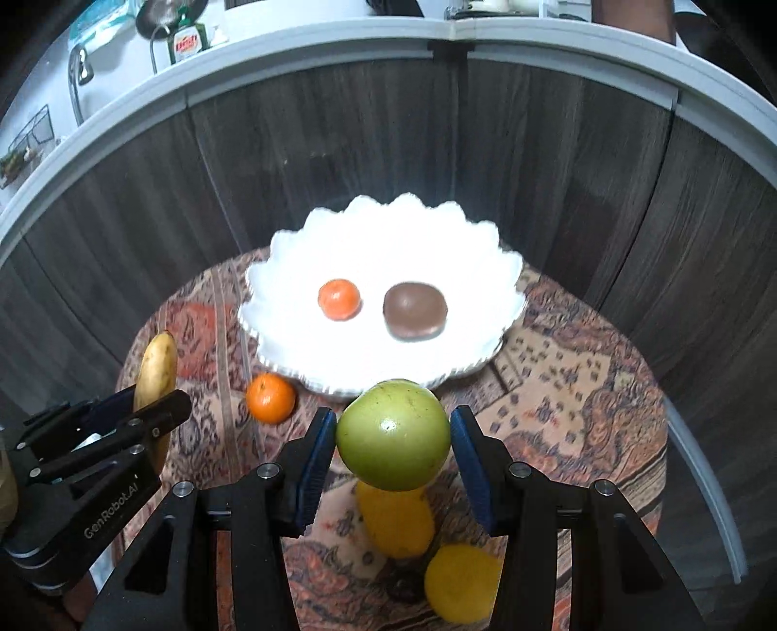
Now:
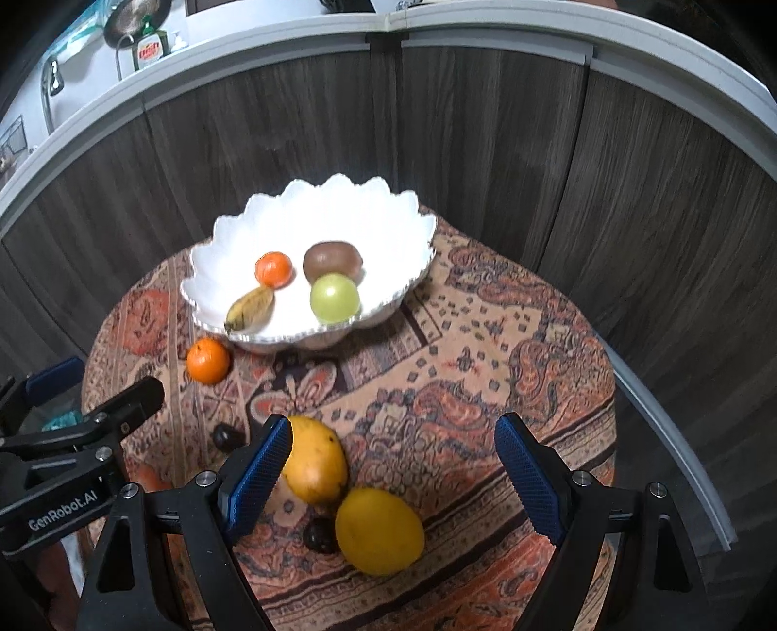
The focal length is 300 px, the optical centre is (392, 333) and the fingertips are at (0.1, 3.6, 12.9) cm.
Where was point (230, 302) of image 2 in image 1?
[292, 332]
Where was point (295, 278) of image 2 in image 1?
[362, 310]
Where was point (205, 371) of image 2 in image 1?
[269, 412]
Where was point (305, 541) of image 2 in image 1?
[386, 592]
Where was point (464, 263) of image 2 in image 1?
[540, 303]
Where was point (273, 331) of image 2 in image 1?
[344, 371]
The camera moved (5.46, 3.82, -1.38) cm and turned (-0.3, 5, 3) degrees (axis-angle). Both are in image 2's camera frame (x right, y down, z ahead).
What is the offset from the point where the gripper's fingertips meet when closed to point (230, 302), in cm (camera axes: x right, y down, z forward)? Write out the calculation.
Same point in image 1: (292, 332)
Lens distortion: too large to triangulate
Estimated depth ≈ 30.7 cm
Right of the camera ≈ -18.6 cm
Down from the camera ≈ -3.6 cm
Offset = (right, down, depth) − fingertips = (-18.6, -3.6, 30.7) − (0.1, 3.6, 12.9) = (-18.7, -7.2, 17.8) cm
If I closed now, would that point be between the fingertips? no
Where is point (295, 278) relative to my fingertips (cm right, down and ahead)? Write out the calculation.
Same point in image 1: (362, 310)
Lens distortion: too large to triangulate
Estimated depth ≈ 34.1 cm
Right of the camera ≈ -11.6 cm
Down from the camera ≈ -6.6 cm
Offset = (right, down, depth) − fingertips = (-11.6, -6.6, 34.1) − (0.1, 3.6, 12.9) = (-11.7, -10.2, 21.2) cm
If I closed now, would that point be between the fingertips? no
